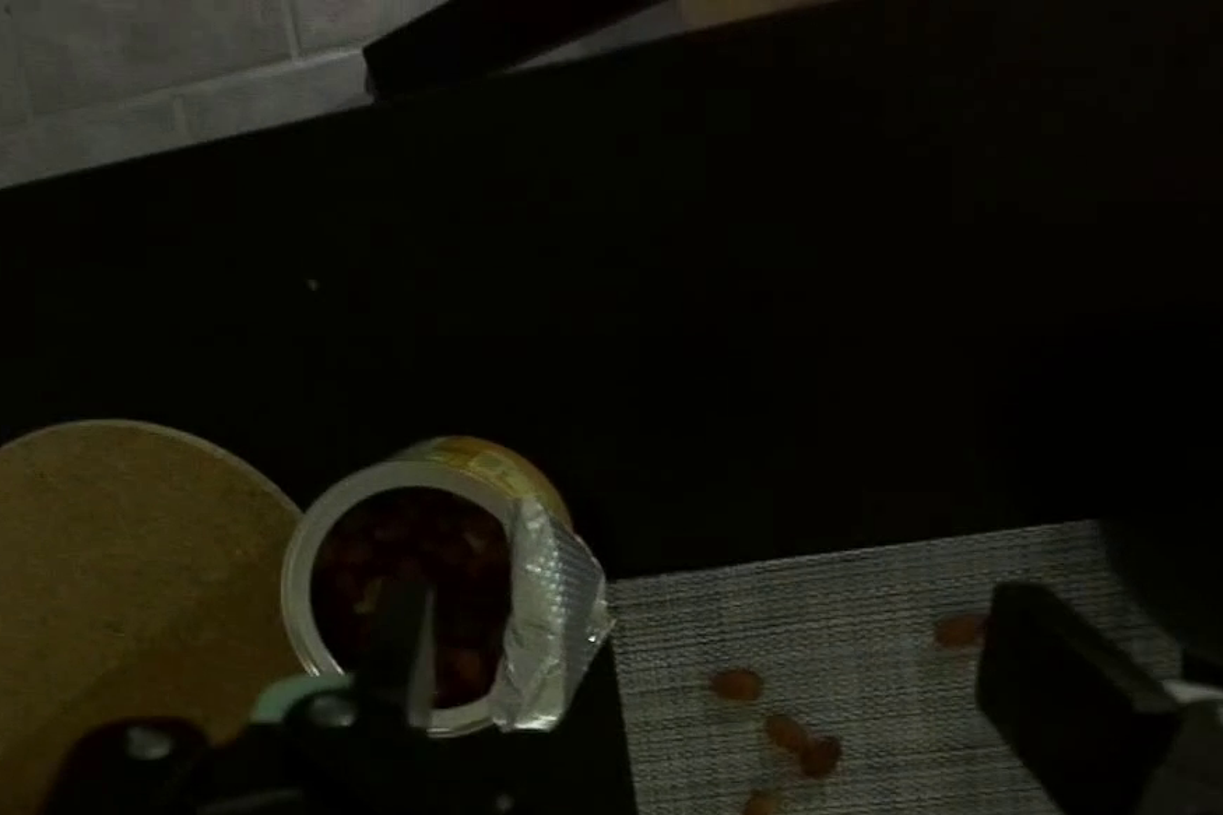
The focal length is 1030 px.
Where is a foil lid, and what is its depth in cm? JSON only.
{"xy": [556, 631], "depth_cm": 30.3}
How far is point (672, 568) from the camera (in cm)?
35.8
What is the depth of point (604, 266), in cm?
34.0
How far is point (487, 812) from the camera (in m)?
0.091
